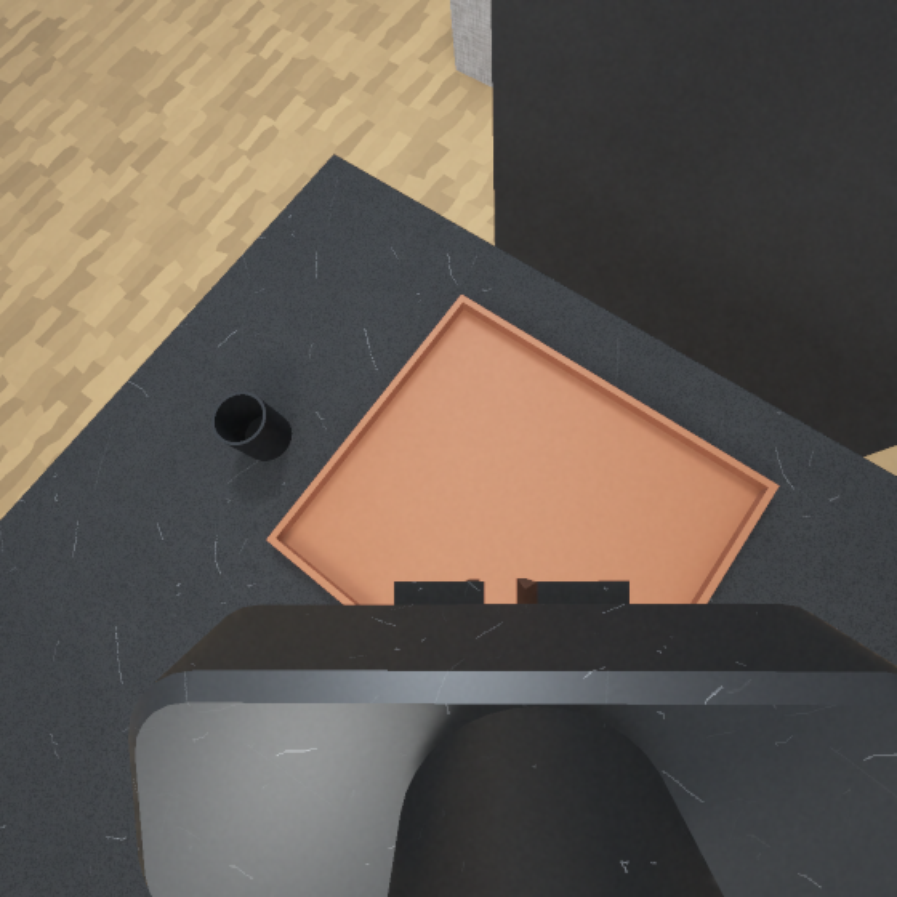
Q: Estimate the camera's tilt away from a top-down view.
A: 16 degrees
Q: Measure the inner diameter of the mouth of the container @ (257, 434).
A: 41 millimeters
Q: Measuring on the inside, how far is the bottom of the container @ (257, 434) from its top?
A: 52 millimeters
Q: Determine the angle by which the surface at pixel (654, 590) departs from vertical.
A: 90 degrees
